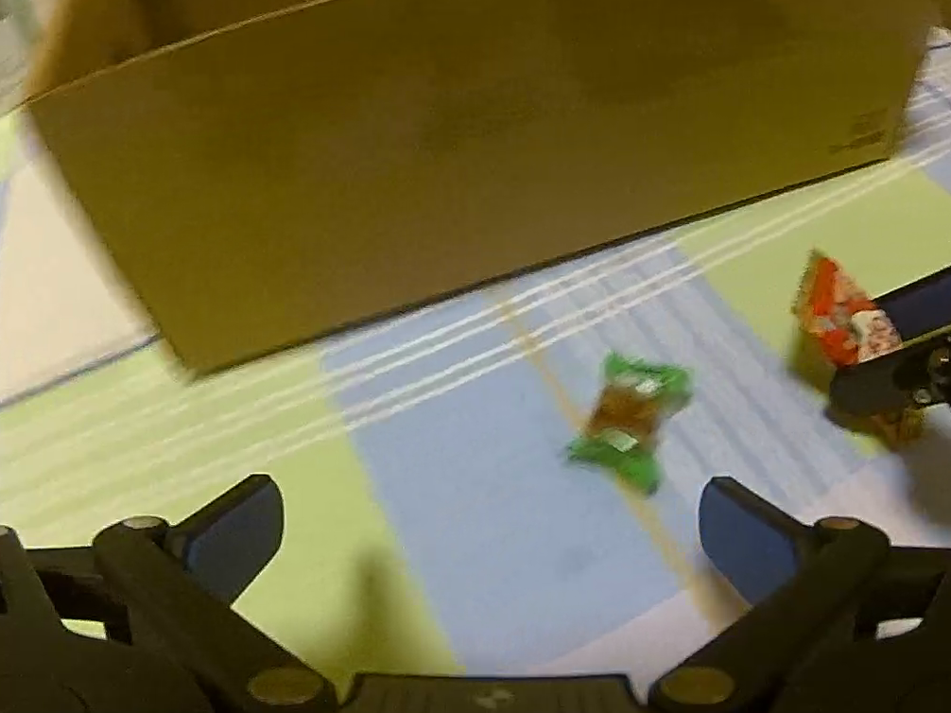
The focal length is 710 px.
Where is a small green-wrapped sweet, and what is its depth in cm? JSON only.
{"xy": [640, 392], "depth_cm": 22.1}
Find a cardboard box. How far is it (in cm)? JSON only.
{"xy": [309, 103], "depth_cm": 18.2}
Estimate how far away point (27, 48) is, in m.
0.362
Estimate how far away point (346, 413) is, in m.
0.240
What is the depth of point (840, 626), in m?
0.069
